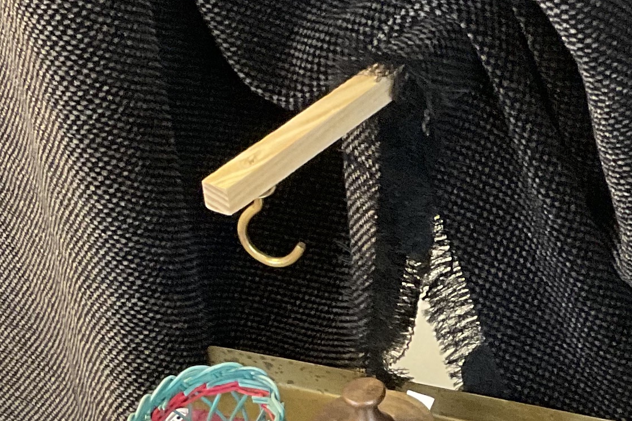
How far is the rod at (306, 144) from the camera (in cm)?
77.2
